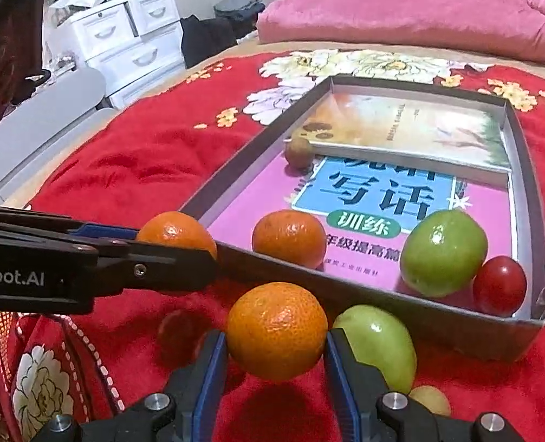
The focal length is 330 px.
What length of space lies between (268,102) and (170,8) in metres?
1.382

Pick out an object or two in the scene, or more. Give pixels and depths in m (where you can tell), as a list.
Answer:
- little tan fruit [430, 400]
- green fruit [382, 347]: 0.125 m

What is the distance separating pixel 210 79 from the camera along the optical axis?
55.7 centimetres

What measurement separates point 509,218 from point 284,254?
166 mm

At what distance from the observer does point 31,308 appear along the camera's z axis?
6.7 cm

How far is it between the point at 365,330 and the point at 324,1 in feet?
2.820

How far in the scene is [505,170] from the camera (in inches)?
8.36

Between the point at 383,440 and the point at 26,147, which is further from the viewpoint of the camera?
the point at 26,147

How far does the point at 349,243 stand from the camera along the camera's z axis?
0.206m

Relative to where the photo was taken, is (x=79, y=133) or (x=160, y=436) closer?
(x=160, y=436)

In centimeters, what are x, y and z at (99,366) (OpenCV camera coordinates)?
(-10.9, 8.9, 17.4)

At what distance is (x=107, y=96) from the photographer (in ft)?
3.996

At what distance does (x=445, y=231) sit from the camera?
0.497ft

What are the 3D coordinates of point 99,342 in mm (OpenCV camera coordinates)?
(-115, 78, 188)

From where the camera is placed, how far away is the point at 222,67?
0.598 meters

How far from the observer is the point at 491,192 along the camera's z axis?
21.7 centimetres

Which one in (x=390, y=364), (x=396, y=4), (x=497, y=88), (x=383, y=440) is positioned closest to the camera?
(x=383, y=440)
